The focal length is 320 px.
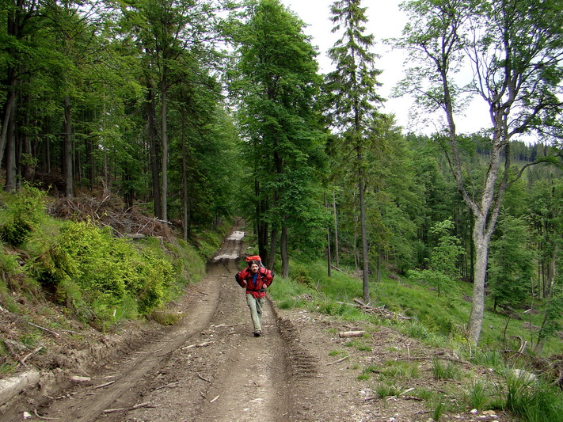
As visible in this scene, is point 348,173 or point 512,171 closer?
point 512,171

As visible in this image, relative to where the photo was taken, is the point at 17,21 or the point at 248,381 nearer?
the point at 248,381

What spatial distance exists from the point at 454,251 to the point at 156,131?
2345 centimetres

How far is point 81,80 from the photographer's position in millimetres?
12716

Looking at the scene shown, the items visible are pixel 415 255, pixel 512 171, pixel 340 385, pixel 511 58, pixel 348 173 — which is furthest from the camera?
pixel 415 255

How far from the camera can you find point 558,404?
3436mm

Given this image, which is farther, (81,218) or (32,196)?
(81,218)

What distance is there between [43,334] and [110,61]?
1085cm

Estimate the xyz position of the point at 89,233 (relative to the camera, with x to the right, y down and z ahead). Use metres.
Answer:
(-4.73, 0.56, 7.80)

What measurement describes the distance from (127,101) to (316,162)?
1231cm

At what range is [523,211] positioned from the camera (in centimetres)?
4278

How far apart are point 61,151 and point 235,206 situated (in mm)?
18916

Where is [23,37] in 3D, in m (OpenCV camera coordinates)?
(-10.12, -6.80, 12.34)

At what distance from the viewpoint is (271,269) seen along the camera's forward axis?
20570mm

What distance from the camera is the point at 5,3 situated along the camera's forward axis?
9625 mm

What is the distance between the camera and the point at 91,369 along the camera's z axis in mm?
5323

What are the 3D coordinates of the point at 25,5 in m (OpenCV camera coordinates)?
(-9.79, -7.88, 12.05)

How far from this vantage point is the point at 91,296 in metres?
7.06

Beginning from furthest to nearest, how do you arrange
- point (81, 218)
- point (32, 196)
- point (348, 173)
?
point (348, 173) > point (81, 218) > point (32, 196)

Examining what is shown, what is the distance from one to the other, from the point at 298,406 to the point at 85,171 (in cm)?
4072

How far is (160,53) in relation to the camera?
59.0ft

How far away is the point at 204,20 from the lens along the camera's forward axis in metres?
16.0

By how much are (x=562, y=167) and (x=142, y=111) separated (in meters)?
21.7
